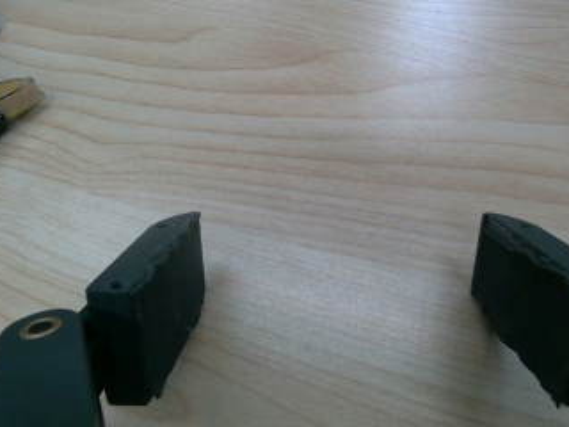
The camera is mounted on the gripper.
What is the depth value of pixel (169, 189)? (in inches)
Its depth is about 4.8 inches.
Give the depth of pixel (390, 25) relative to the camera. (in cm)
I'd say 15.8 centimetres.
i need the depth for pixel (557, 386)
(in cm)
It's 6.2 centimetres away.
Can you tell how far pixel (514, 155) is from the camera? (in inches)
4.8 inches, roughly.
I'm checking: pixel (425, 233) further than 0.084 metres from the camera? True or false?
True
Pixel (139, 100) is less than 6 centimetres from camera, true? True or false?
False
